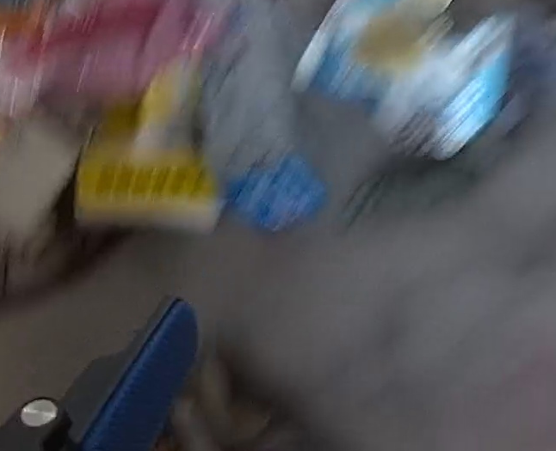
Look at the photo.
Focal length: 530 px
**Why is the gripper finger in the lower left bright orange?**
It isn't orange; the finger's pad is dark blue, on a black or dark grey part.

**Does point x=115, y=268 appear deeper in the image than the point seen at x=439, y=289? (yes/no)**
Yes

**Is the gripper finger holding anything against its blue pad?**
No, nothing appears to be held against the blue pad.

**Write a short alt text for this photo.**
A blurry close view of colourful items on a grey surface, with part of a gripper at the lower left.

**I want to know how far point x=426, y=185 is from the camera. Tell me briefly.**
About 231 mm from the camera.

